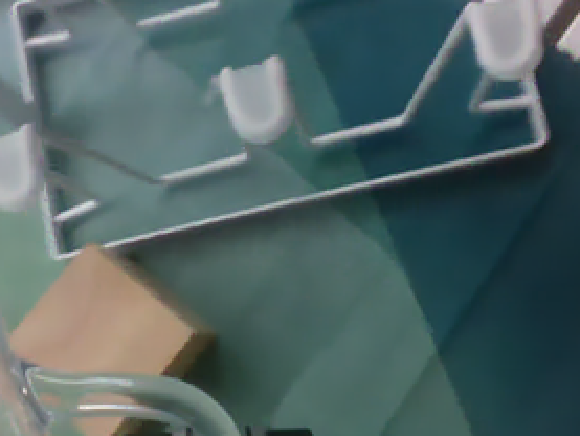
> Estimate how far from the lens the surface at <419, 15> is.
17.5 in.
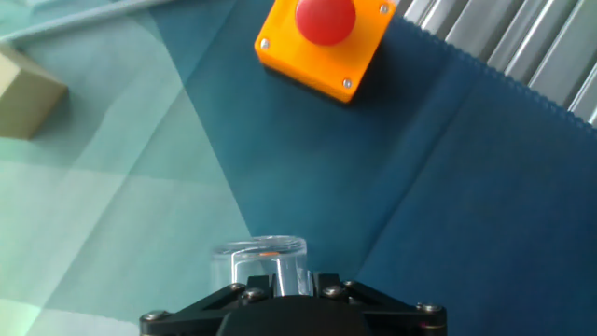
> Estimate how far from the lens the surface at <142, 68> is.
14.1 in.
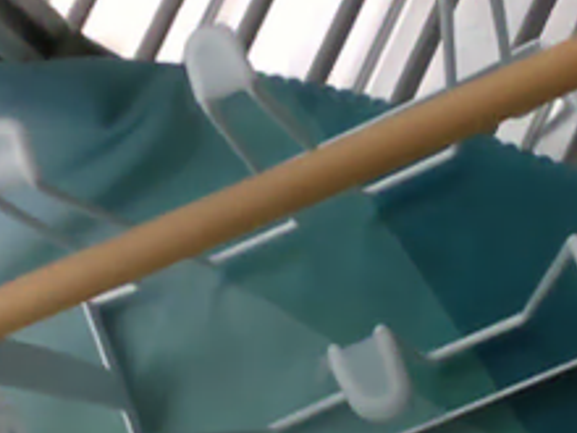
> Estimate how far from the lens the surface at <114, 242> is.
13.2 in.
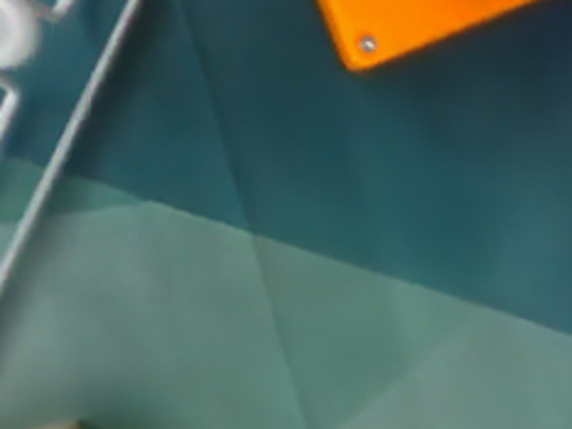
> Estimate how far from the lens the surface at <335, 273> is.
17.0 in.
